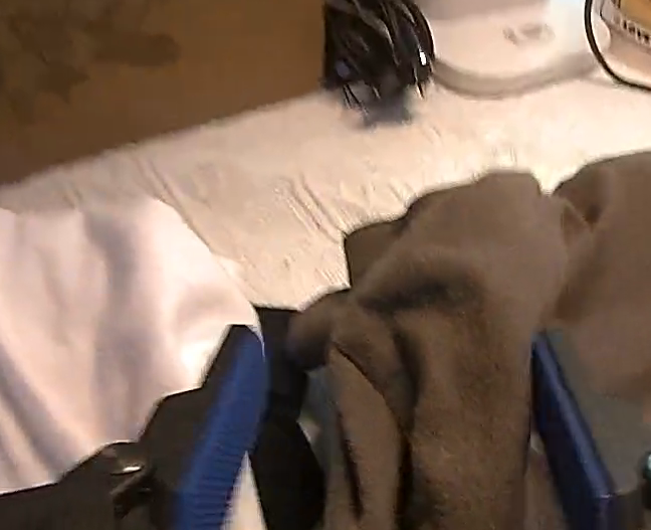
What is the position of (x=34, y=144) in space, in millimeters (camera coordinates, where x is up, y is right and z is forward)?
(40, -106, 204)

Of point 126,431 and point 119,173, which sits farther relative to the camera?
point 119,173

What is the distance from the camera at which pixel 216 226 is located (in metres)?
0.207

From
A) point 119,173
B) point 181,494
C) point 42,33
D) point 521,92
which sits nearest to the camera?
point 181,494

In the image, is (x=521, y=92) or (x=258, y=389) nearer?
(x=258, y=389)

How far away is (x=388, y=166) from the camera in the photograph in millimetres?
223

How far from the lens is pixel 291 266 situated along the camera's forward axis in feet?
0.648

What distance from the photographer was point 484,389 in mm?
110

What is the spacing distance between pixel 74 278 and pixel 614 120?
21.8cm

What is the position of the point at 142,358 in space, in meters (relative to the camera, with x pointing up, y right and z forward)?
(-0.021, -0.040, 0.130)

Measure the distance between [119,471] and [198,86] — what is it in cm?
16.8

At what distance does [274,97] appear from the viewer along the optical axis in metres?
0.237

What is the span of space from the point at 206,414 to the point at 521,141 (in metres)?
0.184

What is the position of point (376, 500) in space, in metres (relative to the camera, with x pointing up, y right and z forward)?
(-0.043, 0.008, 0.106)

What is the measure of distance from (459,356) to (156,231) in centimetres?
7.7

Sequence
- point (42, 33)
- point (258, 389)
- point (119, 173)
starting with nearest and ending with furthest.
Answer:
point (258, 389) → point (42, 33) → point (119, 173)

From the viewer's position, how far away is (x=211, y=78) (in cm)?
21.7

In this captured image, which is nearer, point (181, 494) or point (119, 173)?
point (181, 494)

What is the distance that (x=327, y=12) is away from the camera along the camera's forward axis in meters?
0.237

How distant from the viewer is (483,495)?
0.099 meters

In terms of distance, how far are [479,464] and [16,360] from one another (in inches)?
4.06

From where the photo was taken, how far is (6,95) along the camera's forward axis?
18.4cm

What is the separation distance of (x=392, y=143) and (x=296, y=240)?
5.8 cm
